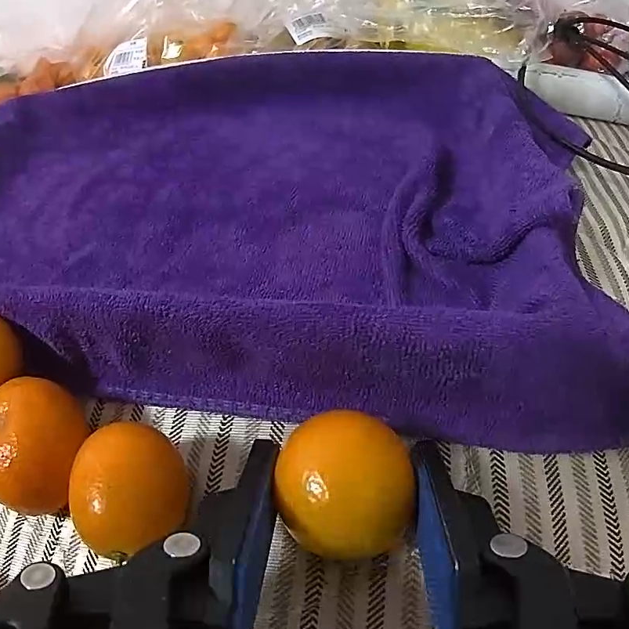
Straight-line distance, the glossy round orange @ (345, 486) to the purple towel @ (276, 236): 11.7 centimetres.
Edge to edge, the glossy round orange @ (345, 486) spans 3.1 centimetres.
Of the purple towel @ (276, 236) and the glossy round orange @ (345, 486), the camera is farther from the purple towel.
